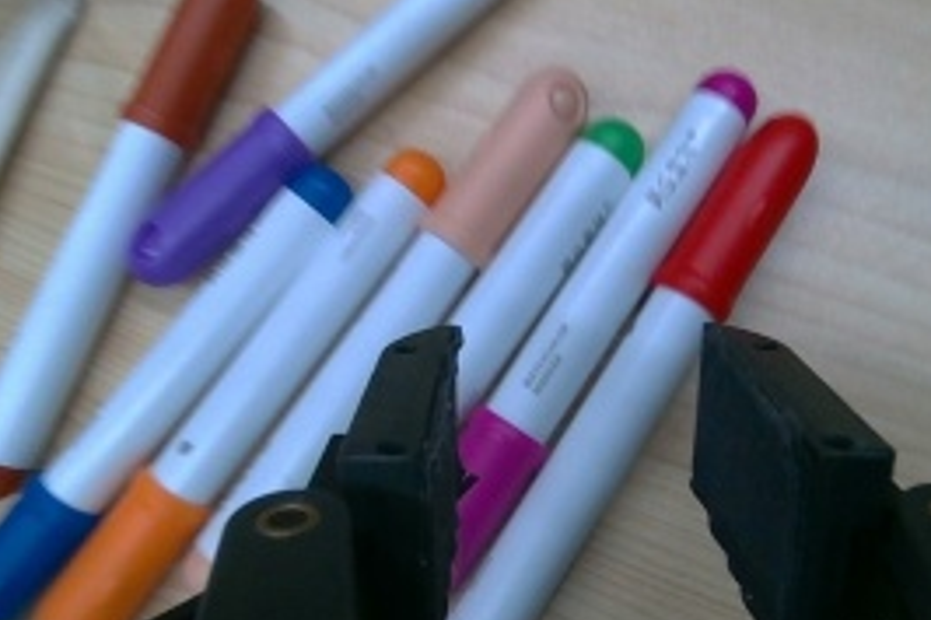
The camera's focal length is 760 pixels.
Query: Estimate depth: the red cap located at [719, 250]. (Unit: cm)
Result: around 15.5 cm
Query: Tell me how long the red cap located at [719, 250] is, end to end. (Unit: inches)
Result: around 1.7 in
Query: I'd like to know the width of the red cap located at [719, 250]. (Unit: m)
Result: around 0.015 m
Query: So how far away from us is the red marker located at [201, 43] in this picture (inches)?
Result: around 6.9 in
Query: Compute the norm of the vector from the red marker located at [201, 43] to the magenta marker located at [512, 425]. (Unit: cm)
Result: around 11.4 cm
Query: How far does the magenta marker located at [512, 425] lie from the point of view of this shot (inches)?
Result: around 6.0 in
